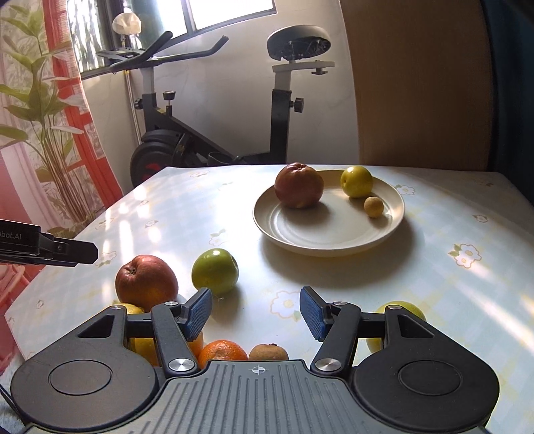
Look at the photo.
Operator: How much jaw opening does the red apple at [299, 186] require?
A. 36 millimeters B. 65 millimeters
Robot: B.
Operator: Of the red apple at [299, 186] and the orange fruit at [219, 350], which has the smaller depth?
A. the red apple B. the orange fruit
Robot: B.
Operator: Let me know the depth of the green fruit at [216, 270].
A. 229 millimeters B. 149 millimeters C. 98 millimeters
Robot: A.
